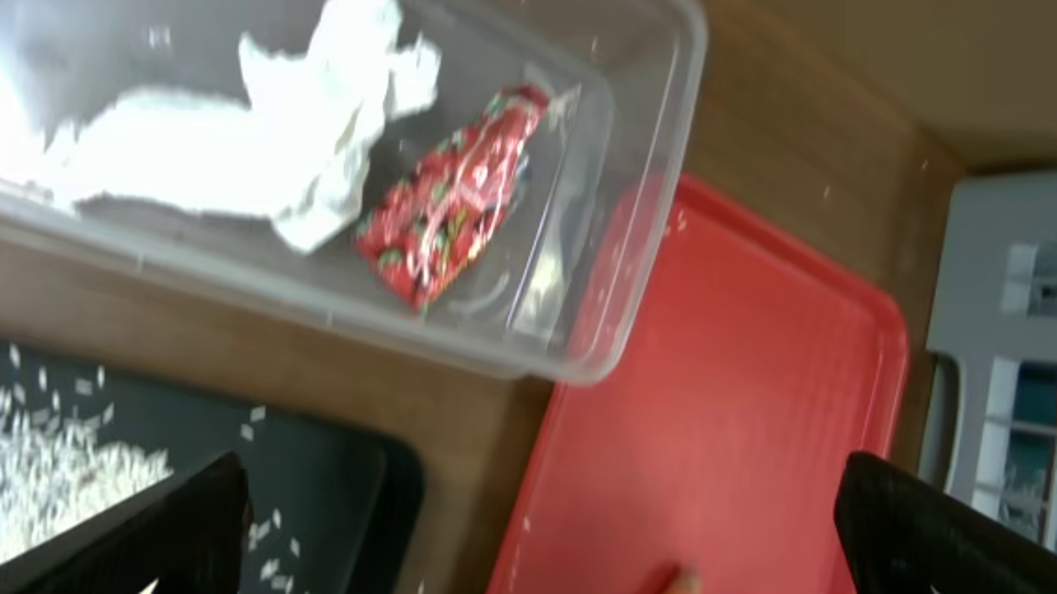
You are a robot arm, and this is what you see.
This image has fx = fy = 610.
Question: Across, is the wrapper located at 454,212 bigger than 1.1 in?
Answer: Yes.

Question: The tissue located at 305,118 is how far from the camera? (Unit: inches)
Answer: 9.8 in.

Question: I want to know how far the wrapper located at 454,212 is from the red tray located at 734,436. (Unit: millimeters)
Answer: 249 mm.

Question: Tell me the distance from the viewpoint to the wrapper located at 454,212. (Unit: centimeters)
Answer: 31.5 cm.

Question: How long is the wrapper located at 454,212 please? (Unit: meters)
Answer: 0.128 m.

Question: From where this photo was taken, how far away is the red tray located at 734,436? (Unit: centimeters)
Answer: 41.5 cm.

